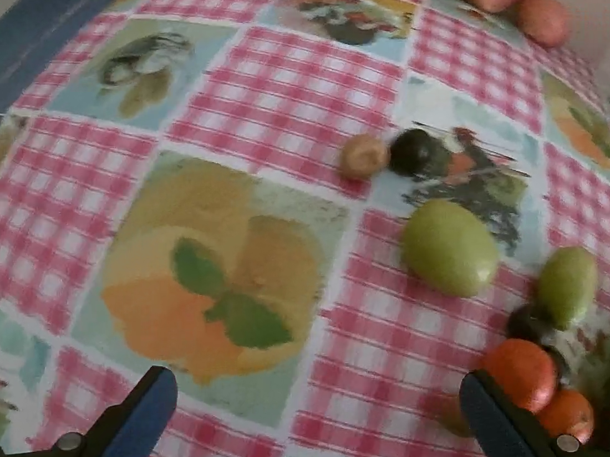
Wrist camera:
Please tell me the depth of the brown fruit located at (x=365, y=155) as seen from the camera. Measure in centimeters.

~16.7 centimeters

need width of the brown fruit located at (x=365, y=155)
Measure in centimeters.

~2.7 centimeters

